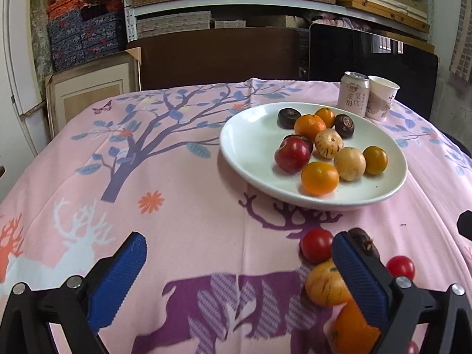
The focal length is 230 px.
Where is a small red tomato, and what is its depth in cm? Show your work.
Position in the image: (292, 155)
Edge pixels: (282, 169), (303, 141)
Size in pixels = sqrt((303 - 282)^2 + (169 - 141)^2) = 35 px
Actual size: about 4.0 cm
Distance from the camera = focal length * actual size / size in pixels = 230 * 4.0 / 35 = 26.3 cm
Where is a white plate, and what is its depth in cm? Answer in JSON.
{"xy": [251, 137], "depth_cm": 33.5}
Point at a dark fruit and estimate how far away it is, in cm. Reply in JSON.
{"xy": [288, 117], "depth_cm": 35.7}
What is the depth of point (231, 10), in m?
1.047
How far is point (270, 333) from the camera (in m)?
0.134
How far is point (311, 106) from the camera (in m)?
0.388
